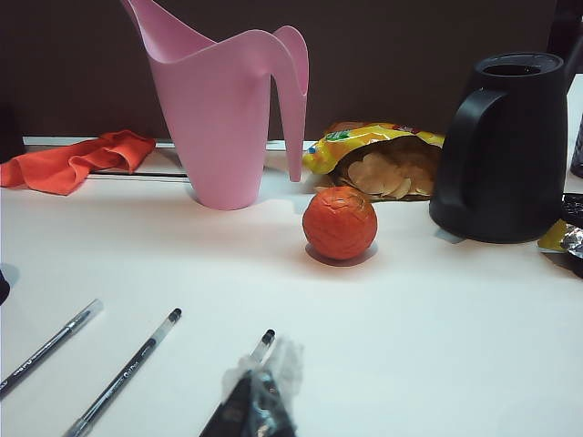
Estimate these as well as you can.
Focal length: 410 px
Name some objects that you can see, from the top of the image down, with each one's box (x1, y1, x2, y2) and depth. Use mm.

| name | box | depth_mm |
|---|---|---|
| pink plastic pitcher | [121, 0, 308, 209] | 445 |
| black mug | [429, 53, 568, 243] | 404 |
| yellow chip bag | [302, 122, 445, 200] | 548 |
| orange cloth | [0, 130, 156, 195] | 673 |
| orange fruit | [302, 186, 377, 260] | 388 |

